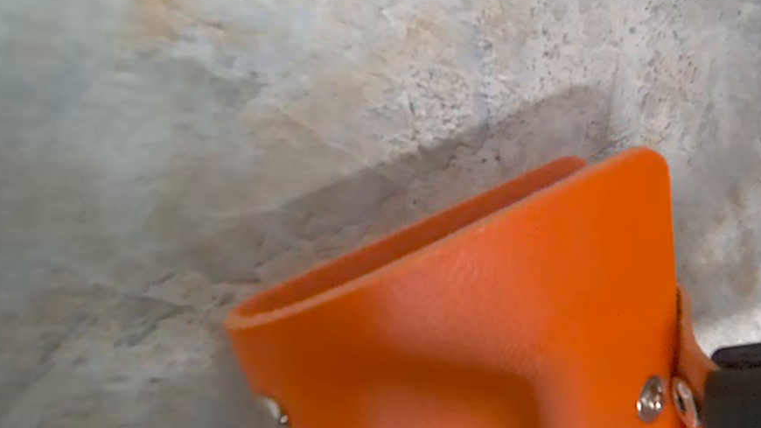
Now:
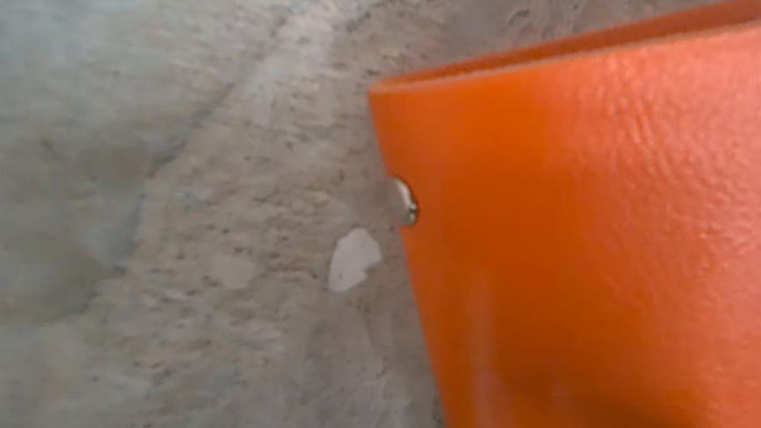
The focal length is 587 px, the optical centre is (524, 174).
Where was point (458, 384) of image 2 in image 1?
moved
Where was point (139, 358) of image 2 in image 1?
out of view
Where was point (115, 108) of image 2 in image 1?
out of view
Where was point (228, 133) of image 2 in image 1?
out of view
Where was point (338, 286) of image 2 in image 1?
out of view
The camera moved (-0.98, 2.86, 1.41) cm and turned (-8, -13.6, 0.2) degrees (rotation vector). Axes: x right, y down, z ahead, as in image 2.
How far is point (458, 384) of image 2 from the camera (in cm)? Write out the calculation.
Same point in image 1: it moved, so can't triangulate
Depth ≈ 8.5 cm
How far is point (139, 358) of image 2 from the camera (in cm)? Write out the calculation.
Same point in image 1: out of view, so can't triangulate
Depth ≈ 8.1 cm
